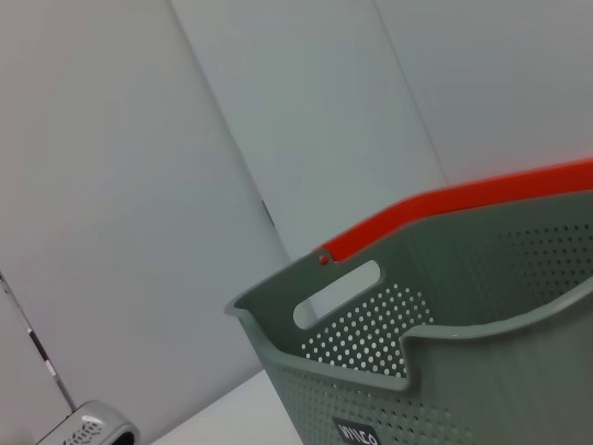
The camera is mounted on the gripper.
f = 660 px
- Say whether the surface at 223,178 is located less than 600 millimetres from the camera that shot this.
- No.
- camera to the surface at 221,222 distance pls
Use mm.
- 1008 millimetres.
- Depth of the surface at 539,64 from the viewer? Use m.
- 0.568 metres.
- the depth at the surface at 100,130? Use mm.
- 945 millimetres.
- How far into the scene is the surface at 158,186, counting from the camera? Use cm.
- 97.3 centimetres.
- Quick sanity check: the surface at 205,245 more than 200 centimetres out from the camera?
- No.
